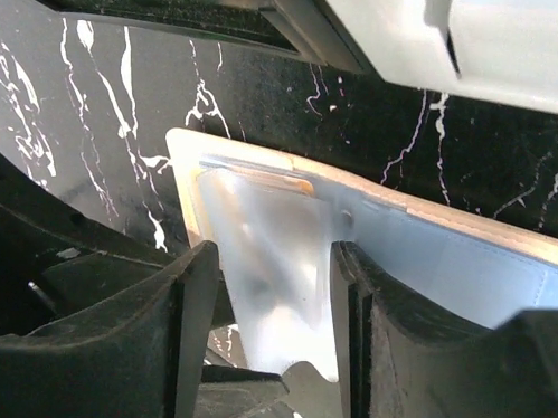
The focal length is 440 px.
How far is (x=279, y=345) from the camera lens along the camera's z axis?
0.206 meters

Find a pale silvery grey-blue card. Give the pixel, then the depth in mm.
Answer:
(275,274), 179 mm

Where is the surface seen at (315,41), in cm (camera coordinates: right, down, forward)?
(0.6, -2.9, 7.4)

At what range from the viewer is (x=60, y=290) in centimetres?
17.0

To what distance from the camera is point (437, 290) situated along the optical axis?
133 millimetres

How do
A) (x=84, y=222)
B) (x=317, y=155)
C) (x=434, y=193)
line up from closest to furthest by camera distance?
(x=434, y=193), (x=317, y=155), (x=84, y=222)

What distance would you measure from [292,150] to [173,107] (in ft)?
0.195

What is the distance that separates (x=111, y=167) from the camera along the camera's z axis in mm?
240

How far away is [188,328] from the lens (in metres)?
0.112

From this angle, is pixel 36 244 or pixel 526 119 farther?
pixel 36 244

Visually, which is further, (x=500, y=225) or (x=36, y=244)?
(x=36, y=244)

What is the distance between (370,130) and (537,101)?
6.3 centimetres

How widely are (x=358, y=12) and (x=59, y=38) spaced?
193 millimetres

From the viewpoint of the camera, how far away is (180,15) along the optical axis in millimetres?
105

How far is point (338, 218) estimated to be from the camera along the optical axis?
0.145 metres

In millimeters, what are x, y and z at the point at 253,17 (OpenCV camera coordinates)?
(-5, -39, 89)

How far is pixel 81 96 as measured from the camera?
222mm

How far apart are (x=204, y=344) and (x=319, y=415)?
13.2cm
